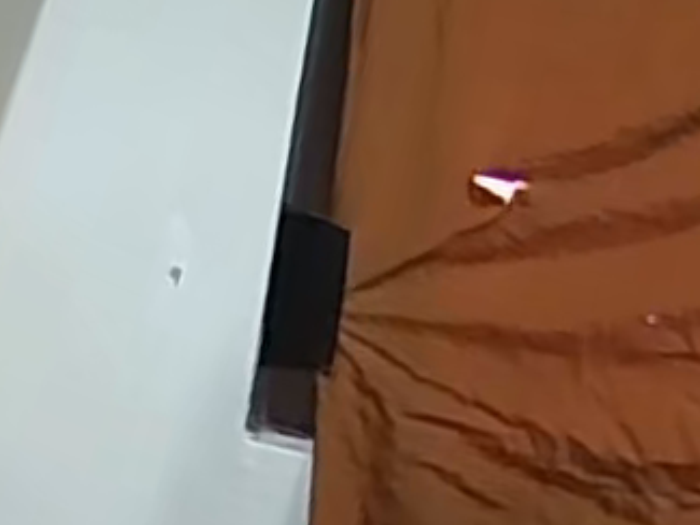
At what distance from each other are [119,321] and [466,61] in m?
0.279

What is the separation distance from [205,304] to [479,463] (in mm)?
197

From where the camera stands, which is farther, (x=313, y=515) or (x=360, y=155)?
(x=313, y=515)

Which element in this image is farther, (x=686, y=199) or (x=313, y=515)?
(x=313, y=515)

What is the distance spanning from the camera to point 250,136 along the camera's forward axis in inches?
33.57

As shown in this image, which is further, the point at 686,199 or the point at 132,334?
the point at 132,334

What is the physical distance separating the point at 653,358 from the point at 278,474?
0.846 ft

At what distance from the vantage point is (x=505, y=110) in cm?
83.1

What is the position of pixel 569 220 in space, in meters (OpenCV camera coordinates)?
(0.122, -0.023, 0.835)

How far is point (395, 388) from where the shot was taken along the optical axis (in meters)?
0.905

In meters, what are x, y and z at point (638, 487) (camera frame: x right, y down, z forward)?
(0.176, 0.138, 0.918)

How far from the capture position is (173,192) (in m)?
0.882

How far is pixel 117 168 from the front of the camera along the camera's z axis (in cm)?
87.9

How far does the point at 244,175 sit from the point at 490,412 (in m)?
0.208

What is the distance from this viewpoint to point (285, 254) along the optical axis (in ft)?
2.937

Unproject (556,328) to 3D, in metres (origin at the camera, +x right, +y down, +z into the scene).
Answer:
(0.121, 0.038, 0.873)

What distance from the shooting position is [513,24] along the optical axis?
79.3cm

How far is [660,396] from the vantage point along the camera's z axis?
0.871m

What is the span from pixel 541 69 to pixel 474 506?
292 millimetres

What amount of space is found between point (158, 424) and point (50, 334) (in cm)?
9.3

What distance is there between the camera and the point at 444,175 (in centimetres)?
85.7
